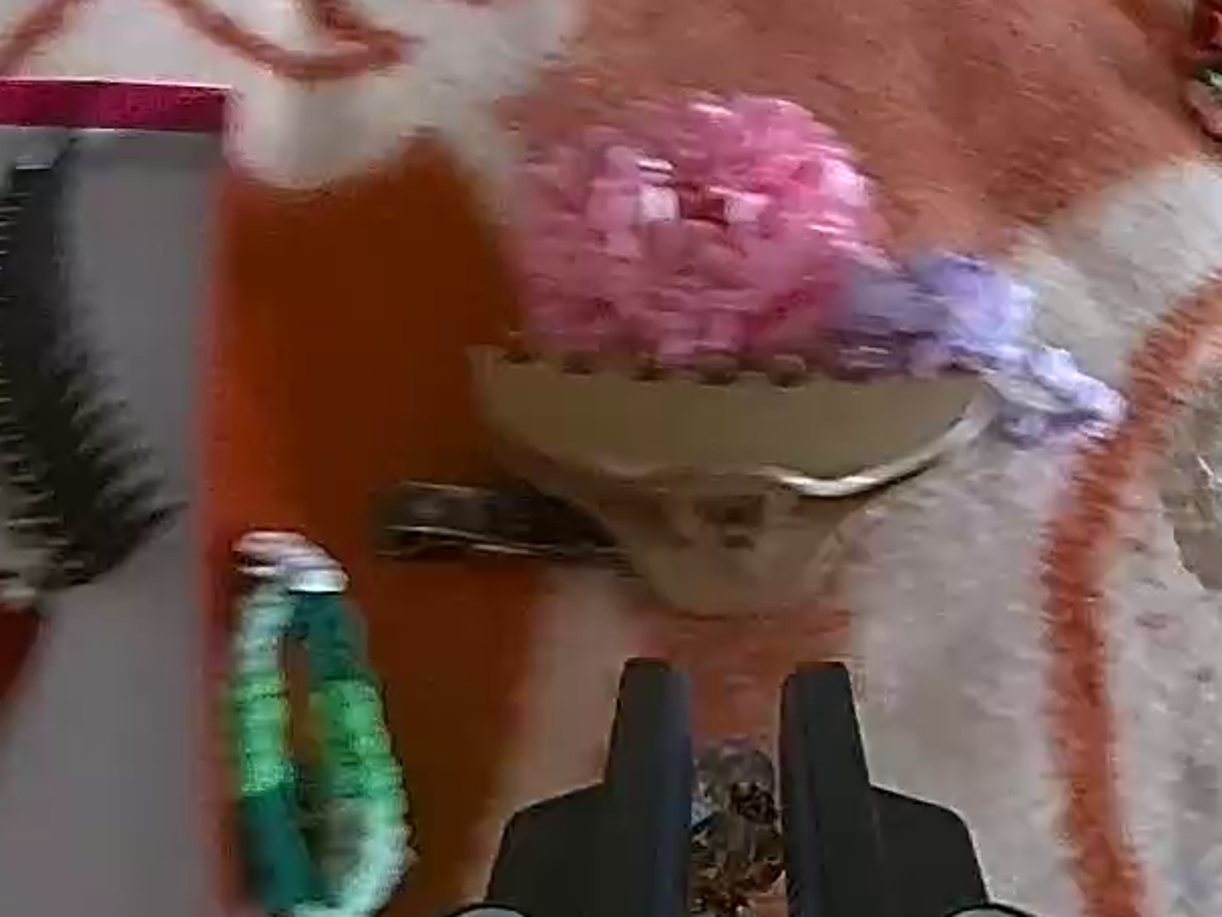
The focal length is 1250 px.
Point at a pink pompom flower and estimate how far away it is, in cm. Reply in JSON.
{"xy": [682, 236], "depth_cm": 29.2}
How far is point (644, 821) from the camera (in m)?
0.093
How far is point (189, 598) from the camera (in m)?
0.235
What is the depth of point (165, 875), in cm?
20.0
